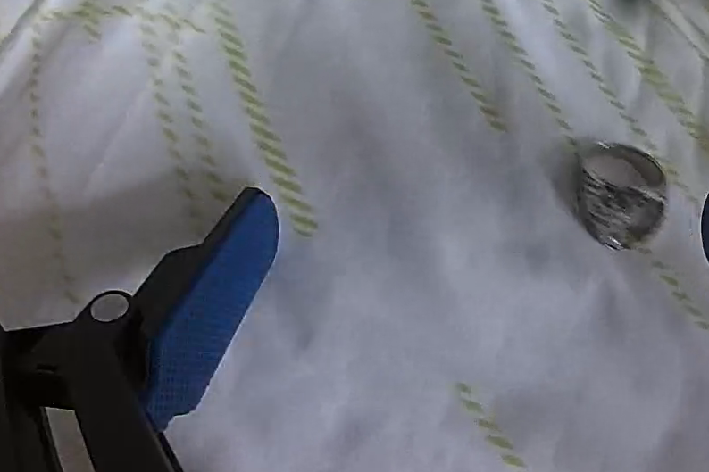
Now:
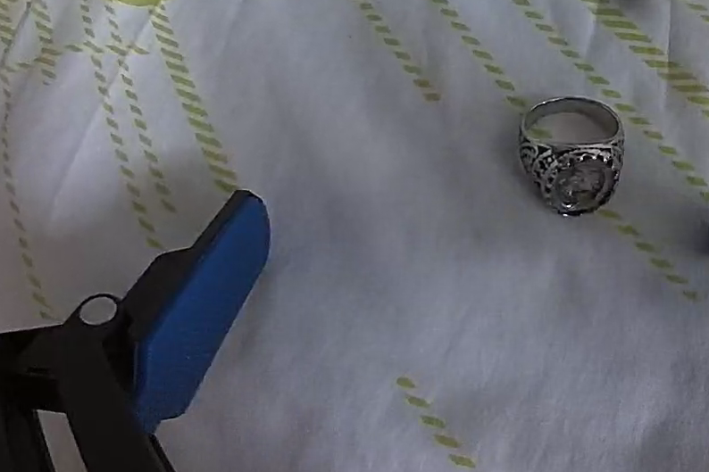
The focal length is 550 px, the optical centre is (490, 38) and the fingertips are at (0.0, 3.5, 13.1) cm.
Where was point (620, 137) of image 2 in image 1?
[664, 186]
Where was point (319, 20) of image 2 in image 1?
[386, 33]
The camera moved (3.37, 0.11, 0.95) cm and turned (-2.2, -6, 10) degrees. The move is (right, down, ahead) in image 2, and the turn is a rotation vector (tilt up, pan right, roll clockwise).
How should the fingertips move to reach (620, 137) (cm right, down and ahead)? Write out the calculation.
Match in image 1: (664, 186)
Lens distortion: small
Corrected for the turn = (664, 186) rotated by (2.2, 6, -10) degrees = (750, 131)
Disparity in x = 750 - 620 = 130 px
Pixels from centre = 750 - 490 = 260 px
Depth = (focal length * move right - pixels from centre * move ahead) / disparity = (550 * 3.37 - 260 * 0.95) / 130 = (1853.5 - 247) / 130 = 1606.5 / 130 = 12.4 cm
Right of the camera = (x - centre x) * depth / focal length = (620 - 490) * 12.4 / 550 = 2.9 cm
Down from the camera = (y - centre y) * depth / focal length = (137 - 38) * 12.4 / 550 = 2.2 cm
From the fingertips = (right, down, depth) - fingertips = (2.9, 2.2, 12.4) - (0.0, 3.5, 13.1) = (2.9, -1.3, -0.7) cm
Would closing now pinch that exact spot? maybe
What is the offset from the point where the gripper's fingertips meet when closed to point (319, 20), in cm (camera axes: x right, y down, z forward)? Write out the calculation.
Match in image 1: (386, 33)
Lens distortion: small
Corrected for the turn = (386, 33) rotated by (2.2, 6, -10) degrees = (443, 25)
Disparity in x = 443 - 319 = 124 px
Pixels from centre = 443 - 490 = -47 px
Depth = (focal length * move right - pixels from centre * move ahead) / disparity = (550 * 3.37 - (-47) * 0.95) / 124 = (1853.5 - (-44.65)) / 124 = 1898.15 / 124 = 15.3 cm
Right of the camera: about -4.9 cm
Down from the camera: about -0.5 cm
From the fingertips = (right, down, depth) - fingertips = (-4.9, -0.5, 15.3) - (0.0, 3.5, 13.1) = (-4.9, -4.0, 2.2) cm
Would closing now pinch that exact spot? no
